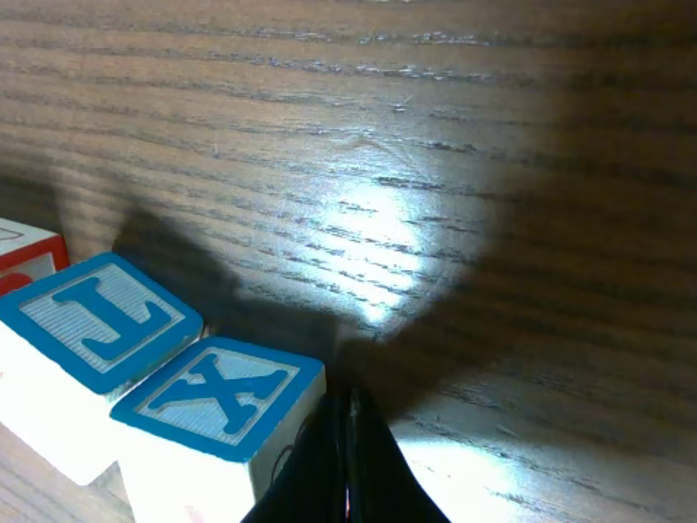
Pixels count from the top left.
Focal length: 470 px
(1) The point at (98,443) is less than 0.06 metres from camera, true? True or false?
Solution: False.
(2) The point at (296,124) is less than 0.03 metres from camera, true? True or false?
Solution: False.
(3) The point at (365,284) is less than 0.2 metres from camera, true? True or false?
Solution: True.
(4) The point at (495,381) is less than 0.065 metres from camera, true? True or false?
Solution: False.
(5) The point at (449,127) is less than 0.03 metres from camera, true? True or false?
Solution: False.
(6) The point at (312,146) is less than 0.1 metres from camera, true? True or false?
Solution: True.
